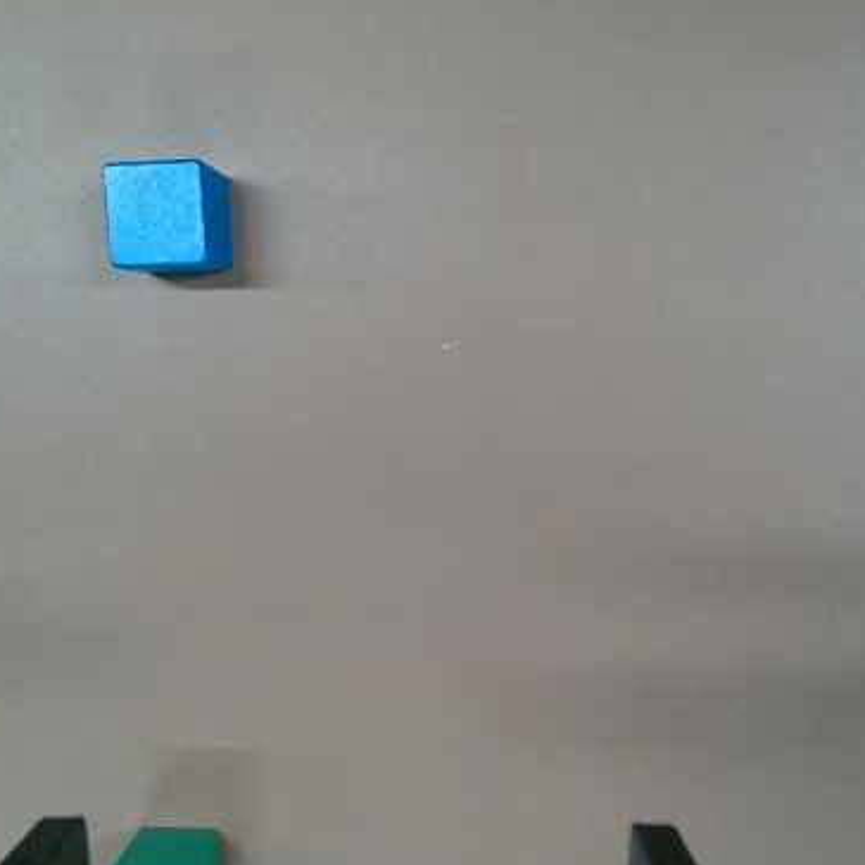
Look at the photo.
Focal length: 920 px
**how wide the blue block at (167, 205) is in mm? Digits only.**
59

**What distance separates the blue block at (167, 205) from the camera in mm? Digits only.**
444

